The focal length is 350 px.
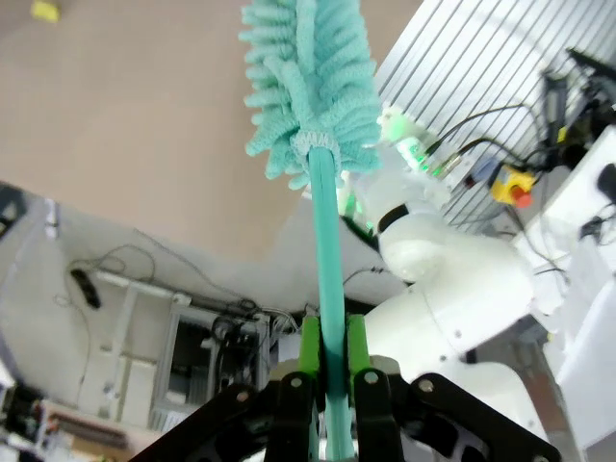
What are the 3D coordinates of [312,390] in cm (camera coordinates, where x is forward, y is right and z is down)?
(10.0, 0.0, 4.7)

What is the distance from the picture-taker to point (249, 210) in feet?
1.79

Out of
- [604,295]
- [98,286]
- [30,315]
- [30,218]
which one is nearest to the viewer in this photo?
[604,295]

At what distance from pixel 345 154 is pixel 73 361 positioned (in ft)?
11.11

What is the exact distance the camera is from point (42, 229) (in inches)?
61.87

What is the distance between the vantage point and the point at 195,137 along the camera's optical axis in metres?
0.45

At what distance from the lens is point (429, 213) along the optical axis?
0.50 metres

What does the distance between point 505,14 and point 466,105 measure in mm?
201

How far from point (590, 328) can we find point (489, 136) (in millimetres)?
498

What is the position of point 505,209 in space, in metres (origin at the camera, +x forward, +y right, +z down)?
(0.758, 0.473, -0.066)

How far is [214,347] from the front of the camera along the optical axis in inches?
69.90

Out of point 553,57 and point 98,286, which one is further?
point 98,286

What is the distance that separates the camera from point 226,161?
0.48 meters

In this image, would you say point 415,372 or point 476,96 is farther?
point 476,96

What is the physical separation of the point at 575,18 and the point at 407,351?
0.72 m

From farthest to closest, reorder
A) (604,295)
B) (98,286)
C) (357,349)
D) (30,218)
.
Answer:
(98,286)
(30,218)
(604,295)
(357,349)

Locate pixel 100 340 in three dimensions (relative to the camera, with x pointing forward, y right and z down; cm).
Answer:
(226.6, -161.7, 79.6)

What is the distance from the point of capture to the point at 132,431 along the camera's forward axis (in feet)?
4.15

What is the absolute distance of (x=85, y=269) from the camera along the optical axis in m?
1.79

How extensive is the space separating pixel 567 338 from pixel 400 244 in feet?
1.97

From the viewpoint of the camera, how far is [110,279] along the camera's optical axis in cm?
180.4

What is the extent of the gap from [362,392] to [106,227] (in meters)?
1.86

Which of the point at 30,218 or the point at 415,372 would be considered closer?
the point at 415,372
